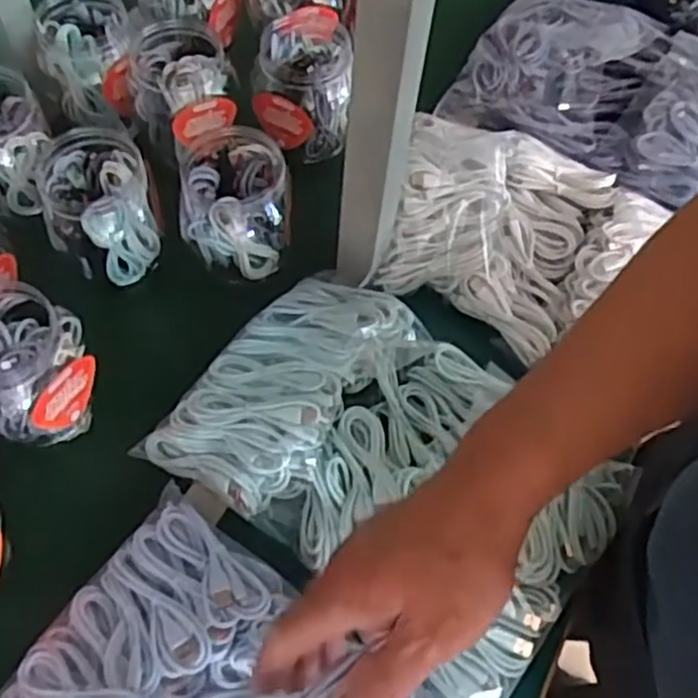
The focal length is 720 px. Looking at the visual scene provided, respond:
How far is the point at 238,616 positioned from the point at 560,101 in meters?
0.667

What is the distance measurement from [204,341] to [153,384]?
7.3cm

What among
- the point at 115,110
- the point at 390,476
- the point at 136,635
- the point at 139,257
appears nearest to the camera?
the point at 136,635

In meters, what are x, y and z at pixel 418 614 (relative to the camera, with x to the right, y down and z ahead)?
(0.032, 0.121, 0.336)

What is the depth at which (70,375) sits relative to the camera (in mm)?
579

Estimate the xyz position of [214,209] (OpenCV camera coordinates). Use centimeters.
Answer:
(-11.8, -12.3, 62.3)

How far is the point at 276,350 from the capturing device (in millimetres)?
648

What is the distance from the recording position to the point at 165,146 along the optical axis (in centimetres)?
80.2

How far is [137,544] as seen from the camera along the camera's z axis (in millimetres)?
572

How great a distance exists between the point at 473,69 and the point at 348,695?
726 mm

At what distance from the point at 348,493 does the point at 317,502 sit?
0.028 meters

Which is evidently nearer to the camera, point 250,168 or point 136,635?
point 136,635

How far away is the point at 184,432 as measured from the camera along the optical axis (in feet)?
2.025

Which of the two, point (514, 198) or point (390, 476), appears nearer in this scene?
point (390, 476)

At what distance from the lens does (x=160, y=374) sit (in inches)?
30.90

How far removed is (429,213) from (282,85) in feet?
0.645

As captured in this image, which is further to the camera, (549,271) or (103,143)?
(549,271)

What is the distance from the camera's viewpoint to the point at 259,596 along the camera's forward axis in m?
0.558

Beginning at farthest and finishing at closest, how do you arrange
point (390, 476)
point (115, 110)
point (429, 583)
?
point (115, 110) > point (390, 476) > point (429, 583)

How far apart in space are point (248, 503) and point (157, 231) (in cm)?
28.4

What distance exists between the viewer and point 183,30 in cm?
72.8

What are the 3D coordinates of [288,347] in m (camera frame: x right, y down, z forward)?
(-0.055, -0.002, 0.649)

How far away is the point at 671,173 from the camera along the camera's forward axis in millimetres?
775
